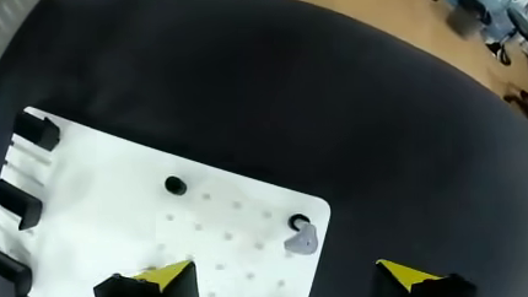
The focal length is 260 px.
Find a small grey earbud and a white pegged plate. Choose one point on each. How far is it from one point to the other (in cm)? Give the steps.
Small grey earbud: at (302, 241), depth ≈ 13.0 cm
White pegged plate: at (106, 206), depth ≈ 14.3 cm
Gap in the image plane ≈ 13.5 cm
Depth gap = 14.3 − 13.0 = 1.3 cm
Total distance = √(gap in the image plane² + depth gap²) = √(13.5² + 1.3²) = 13.6 cm
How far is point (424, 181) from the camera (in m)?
0.193
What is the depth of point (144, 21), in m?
0.186
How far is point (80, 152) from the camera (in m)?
0.146
